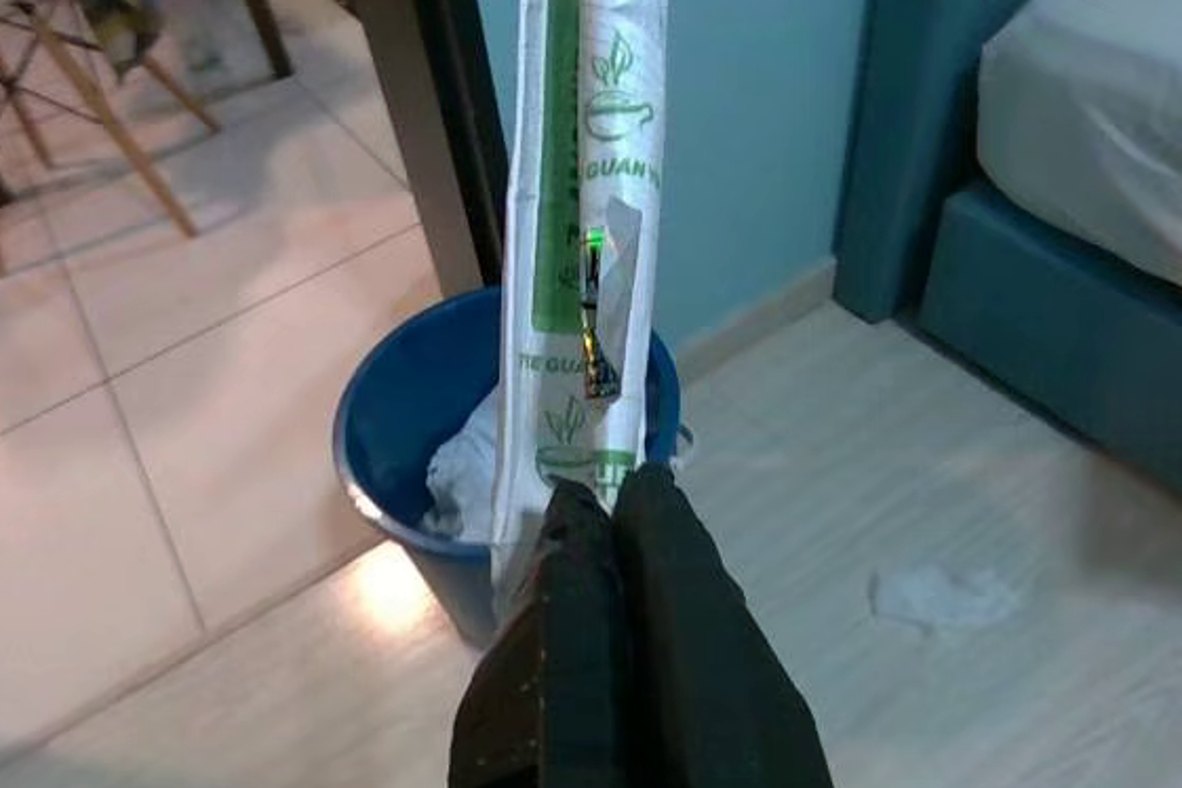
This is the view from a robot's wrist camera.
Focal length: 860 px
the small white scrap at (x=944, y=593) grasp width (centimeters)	6.2
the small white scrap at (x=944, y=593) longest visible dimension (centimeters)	13.6
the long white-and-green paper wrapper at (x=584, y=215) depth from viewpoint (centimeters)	12.3
